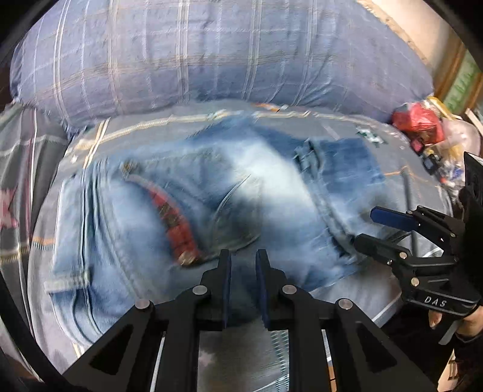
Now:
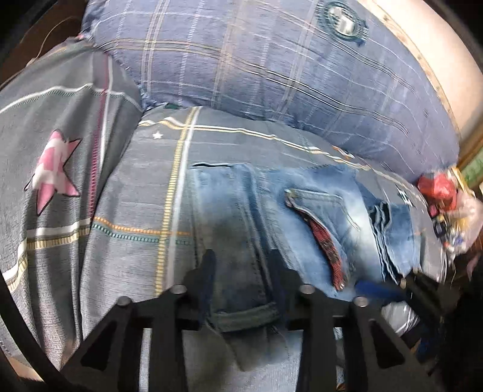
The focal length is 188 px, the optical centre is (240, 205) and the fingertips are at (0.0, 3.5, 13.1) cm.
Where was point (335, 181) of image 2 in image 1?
[219, 138]
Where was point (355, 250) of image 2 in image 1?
[255, 212]
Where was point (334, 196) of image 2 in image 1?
[195, 152]
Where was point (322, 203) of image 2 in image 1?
[174, 164]
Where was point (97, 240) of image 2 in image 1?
[34, 254]
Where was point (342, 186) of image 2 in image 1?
[231, 139]
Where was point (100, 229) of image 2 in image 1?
[35, 246]
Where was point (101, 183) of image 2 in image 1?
[36, 211]
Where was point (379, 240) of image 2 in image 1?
[315, 190]
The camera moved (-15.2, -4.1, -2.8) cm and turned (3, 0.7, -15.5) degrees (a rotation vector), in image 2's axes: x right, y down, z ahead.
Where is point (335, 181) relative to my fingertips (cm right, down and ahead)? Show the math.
Match in image 1: (219, 138)
Lens distortion: too large to triangulate
Depth ≈ 25.3 cm
Right of the camera ≈ 14.3 cm
Down from the camera ≈ -3.6 cm
From the fingertips = (right, down, depth) - fingertips = (14.3, -3.6, 25.3) - (0.0, 3.5, 13.1) = (14.3, -7.1, 12.2) cm
Would the fingertips close on that exact spot? no
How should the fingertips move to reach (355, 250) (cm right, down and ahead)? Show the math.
Match in image 1: (255, 212)
Lens distortion: too large to triangulate
Depth ≈ 21.9 cm
Right of the camera ≈ 15.9 cm
Down from the camera ≈ 6.3 cm
From the fingertips = (right, down, depth) - fingertips = (15.9, 6.3, 21.9) - (0.0, 3.5, 13.1) = (15.9, 2.8, 8.8) cm
Would the fingertips close on that exact spot? no
